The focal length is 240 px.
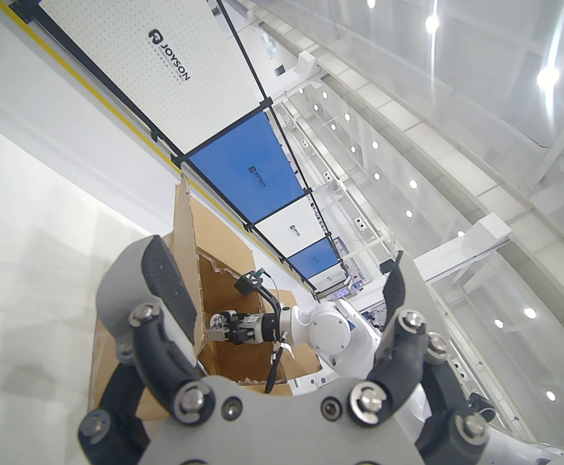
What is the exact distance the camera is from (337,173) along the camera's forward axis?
783.4 cm

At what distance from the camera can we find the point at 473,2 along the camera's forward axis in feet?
10.78

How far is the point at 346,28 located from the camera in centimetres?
609.3

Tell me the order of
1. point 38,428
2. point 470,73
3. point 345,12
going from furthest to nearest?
point 345,12, point 470,73, point 38,428

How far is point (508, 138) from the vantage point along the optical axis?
4.03m

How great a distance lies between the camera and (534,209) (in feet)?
13.99

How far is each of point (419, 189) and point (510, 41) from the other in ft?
11.53

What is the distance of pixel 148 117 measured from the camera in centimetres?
214.1

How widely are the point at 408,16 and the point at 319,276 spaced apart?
18.674ft

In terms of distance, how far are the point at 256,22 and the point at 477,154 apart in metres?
7.56

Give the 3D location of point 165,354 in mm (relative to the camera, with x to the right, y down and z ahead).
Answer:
(-36, 38, 70)

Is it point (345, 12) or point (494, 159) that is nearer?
point (494, 159)

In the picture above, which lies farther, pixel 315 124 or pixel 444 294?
pixel 315 124

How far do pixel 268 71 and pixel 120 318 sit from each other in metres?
8.88

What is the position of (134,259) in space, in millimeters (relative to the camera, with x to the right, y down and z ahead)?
(-57, 11, 89)

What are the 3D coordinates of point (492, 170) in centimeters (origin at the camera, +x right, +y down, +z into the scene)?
(429.6, -127.2, 464.4)

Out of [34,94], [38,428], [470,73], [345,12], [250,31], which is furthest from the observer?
[250,31]

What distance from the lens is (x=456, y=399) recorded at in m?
0.07

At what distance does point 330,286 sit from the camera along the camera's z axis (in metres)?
6.29

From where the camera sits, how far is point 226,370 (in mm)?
542

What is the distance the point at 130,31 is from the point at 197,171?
4.229 feet

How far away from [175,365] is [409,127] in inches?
278.17

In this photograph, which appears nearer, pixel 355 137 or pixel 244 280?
pixel 244 280
